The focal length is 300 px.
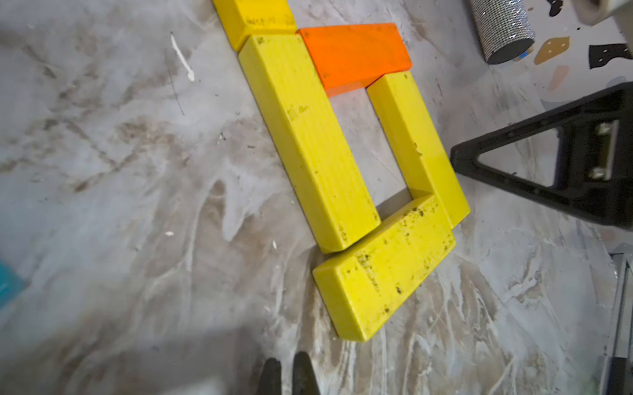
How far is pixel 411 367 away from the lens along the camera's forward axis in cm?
14.7

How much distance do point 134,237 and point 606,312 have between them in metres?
0.491

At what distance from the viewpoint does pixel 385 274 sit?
12.9 centimetres

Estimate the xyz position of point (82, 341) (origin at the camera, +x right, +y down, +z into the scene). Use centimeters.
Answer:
(-6.1, 3.5, 6.9)

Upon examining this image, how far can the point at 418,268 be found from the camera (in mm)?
144

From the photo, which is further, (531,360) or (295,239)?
(531,360)

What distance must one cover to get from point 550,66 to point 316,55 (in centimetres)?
49.2

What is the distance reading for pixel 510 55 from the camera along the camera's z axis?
0.338 meters

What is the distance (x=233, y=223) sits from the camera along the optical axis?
10.6cm

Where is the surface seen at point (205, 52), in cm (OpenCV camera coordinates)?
(-4.6, -5.5, 11.7)

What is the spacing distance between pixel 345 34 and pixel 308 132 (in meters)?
0.068

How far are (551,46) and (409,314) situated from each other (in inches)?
19.58

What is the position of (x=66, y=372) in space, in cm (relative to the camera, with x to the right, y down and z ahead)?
(-6.3, 4.1, 6.5)

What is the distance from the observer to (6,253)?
0.208 feet

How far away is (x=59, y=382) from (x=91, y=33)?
0.322 ft

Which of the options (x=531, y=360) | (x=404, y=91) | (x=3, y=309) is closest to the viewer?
(x=3, y=309)

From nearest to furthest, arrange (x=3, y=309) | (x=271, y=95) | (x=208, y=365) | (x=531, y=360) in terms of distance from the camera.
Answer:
(x=3, y=309), (x=208, y=365), (x=271, y=95), (x=531, y=360)

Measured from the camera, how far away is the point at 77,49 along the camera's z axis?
0.086m

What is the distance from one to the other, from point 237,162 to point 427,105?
171 millimetres

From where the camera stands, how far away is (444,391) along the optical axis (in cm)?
15.9

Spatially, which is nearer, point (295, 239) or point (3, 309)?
point (3, 309)

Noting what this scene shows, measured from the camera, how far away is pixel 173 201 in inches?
3.68

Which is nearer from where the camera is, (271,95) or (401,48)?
(271,95)
